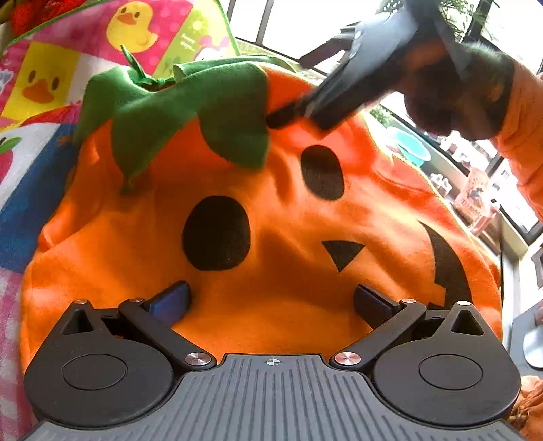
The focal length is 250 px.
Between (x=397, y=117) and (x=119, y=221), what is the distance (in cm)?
209.3

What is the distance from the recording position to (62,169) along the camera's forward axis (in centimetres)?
18.5

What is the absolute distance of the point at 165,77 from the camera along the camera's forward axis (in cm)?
48.6

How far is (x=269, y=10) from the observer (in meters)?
2.08

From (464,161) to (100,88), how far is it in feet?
7.26

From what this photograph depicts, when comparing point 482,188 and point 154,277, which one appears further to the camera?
point 482,188

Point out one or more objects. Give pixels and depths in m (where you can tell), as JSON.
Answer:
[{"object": "orange pumpkin costume", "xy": [271, 237]}, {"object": "green leaf collar", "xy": [176, 112], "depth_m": 0.165}, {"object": "teal bowl", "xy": [412, 149], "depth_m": 1.505}, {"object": "colourful duck-print blanket", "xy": [44, 78]}]

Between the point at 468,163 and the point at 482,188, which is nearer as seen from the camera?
the point at 482,188

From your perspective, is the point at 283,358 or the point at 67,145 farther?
the point at 67,145

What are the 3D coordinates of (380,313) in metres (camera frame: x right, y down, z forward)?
(0.051, 0.042, 0.107)

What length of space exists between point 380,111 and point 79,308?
2064 millimetres

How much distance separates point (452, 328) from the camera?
66 millimetres

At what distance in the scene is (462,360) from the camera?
4.8 centimetres

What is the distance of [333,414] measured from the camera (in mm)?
41

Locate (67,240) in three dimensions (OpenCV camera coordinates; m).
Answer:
(-0.149, 0.012, 0.141)

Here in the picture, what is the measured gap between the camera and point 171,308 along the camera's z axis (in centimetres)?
11.2

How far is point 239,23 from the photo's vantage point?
2.42 m

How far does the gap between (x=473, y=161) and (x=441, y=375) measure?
2260mm
